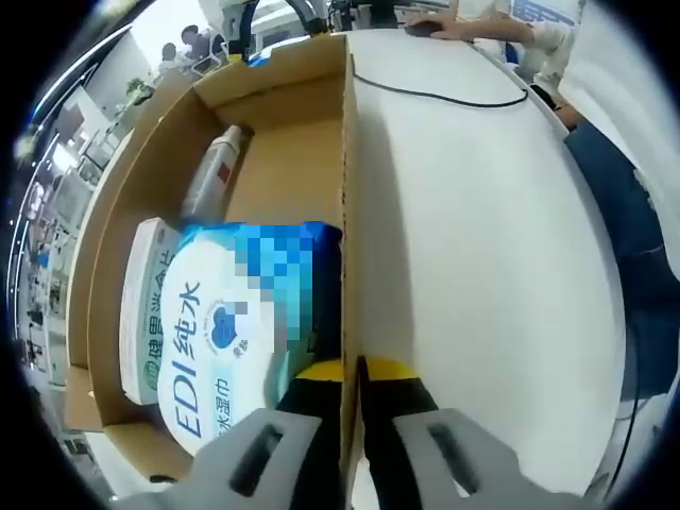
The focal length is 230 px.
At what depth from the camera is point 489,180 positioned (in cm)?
15.2

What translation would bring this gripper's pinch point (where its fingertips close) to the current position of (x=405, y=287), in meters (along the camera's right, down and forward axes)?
(0.035, -0.034, 0.010)

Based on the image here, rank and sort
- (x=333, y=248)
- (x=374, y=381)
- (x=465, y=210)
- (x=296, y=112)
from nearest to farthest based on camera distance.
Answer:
1. (x=374, y=381)
2. (x=333, y=248)
3. (x=465, y=210)
4. (x=296, y=112)

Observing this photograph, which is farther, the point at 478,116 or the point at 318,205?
the point at 478,116

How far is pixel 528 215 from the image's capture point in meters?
0.14

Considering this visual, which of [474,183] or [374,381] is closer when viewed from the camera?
[374,381]

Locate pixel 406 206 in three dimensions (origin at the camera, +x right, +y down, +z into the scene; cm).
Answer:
(3.8, -3.7, 15.2)

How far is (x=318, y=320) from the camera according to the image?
9.3 cm

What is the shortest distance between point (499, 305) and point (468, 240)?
49 millimetres

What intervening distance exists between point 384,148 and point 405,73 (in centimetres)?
16.9

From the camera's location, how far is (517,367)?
10.6 cm

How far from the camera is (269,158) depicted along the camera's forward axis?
0.18m

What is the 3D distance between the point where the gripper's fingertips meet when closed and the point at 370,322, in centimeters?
1.9

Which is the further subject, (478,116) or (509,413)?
(478,116)

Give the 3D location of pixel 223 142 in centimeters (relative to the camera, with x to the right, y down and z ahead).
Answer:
(-12.0, -10.8, 16.3)

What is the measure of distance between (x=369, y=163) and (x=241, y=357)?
15.9 centimetres

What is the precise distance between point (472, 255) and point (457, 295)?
0.03 meters

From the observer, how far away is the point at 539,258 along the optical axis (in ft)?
0.41

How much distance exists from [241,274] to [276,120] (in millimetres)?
181

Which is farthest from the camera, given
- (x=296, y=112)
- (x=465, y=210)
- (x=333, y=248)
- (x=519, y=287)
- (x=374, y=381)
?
(x=296, y=112)

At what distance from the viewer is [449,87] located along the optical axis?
0.20 meters

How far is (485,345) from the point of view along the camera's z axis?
0.12m

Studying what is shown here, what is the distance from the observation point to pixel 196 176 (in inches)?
5.87

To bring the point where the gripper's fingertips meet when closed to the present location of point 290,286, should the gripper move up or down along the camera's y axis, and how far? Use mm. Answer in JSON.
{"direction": "up", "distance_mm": 40}

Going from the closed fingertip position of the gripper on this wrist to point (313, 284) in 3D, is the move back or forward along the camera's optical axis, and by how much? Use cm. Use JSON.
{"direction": "back", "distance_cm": 3.5}

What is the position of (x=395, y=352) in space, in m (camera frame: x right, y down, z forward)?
(0.025, 0.054, 0.122)

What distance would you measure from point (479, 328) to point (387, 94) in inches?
9.77
